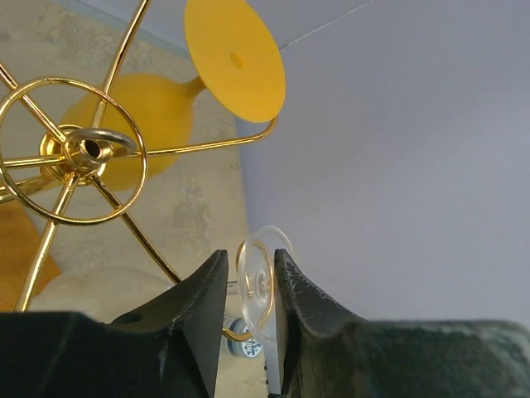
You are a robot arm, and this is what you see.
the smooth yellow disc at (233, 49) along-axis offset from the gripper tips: 10 centimeters
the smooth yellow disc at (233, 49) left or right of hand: left
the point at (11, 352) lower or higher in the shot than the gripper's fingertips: lower
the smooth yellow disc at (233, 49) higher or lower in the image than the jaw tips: higher
